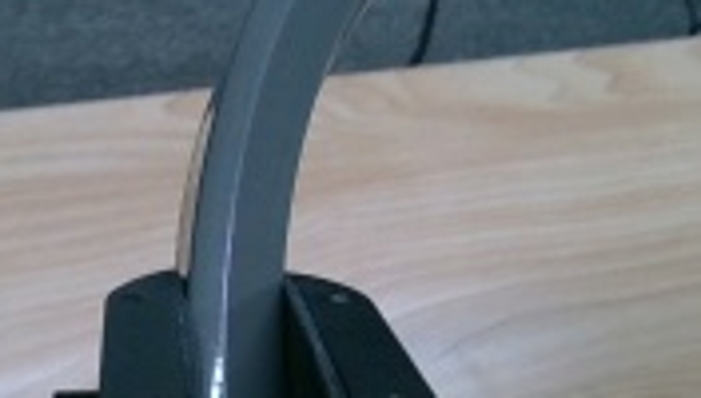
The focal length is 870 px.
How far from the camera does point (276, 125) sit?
0.096 metres

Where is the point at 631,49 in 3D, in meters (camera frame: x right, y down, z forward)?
(0.147, -0.079, 0.527)

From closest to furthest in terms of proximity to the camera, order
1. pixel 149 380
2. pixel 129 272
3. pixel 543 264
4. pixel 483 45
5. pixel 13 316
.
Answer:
pixel 149 380 → pixel 13 316 → pixel 129 272 → pixel 543 264 → pixel 483 45

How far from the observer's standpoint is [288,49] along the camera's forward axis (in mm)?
99

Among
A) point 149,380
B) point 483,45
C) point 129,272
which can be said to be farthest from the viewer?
point 483,45

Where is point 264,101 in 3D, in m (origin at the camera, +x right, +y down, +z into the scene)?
(-0.010, -0.011, 0.096)

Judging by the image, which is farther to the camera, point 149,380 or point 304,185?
point 304,185

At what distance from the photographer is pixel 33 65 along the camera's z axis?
42.23 inches

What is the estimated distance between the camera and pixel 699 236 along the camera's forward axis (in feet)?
1.566

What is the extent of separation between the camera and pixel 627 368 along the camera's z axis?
419 millimetres

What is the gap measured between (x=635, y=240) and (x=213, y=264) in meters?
0.399

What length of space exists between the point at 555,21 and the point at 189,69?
629 millimetres

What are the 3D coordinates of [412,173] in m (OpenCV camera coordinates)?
(0.026, -0.011, 0.422)

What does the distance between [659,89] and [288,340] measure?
468 millimetres

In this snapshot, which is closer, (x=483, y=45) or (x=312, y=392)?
(x=312, y=392)

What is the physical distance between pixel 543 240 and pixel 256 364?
36.0cm

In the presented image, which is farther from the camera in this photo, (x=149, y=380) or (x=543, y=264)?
(x=543, y=264)

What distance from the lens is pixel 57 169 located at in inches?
13.64

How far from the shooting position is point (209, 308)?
8.8 centimetres

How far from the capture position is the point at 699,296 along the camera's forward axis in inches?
18.01

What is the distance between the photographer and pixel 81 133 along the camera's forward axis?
360mm

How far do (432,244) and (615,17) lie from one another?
4.104ft

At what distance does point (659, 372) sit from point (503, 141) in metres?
0.129
